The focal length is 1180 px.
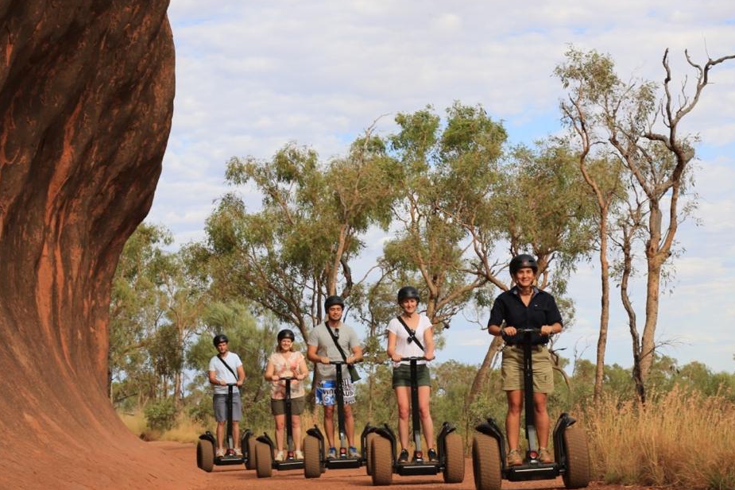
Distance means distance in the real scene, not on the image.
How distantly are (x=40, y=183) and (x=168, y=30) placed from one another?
3325 millimetres

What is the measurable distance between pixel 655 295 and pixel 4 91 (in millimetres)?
21036

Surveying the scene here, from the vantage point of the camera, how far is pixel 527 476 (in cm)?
1064

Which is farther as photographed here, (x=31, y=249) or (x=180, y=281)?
(x=180, y=281)

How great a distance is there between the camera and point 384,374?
4294 centimetres

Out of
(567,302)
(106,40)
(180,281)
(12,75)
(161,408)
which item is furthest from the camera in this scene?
(180,281)

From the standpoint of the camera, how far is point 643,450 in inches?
463

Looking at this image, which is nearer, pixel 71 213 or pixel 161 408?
pixel 71 213

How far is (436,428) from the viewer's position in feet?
96.3

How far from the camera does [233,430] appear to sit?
743 inches

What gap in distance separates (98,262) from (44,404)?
204 inches

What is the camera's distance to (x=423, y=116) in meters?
42.9

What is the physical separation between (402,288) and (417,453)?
5.75 feet

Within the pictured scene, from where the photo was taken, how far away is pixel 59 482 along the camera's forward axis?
8565mm

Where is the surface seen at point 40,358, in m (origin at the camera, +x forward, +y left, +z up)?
(11.28, 3.11, -1.08)

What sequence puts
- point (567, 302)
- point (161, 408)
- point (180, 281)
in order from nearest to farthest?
point (161, 408)
point (567, 302)
point (180, 281)

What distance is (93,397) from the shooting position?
13.6m

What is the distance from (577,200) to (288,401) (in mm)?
22623

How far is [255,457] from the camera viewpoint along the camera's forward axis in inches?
660

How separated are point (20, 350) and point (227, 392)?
8.34 meters

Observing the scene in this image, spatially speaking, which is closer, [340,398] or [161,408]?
[340,398]

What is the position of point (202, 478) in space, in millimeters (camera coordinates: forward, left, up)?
(14993, 2099, -2969)

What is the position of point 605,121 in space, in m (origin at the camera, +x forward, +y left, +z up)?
(31.52, -6.40, 3.34)
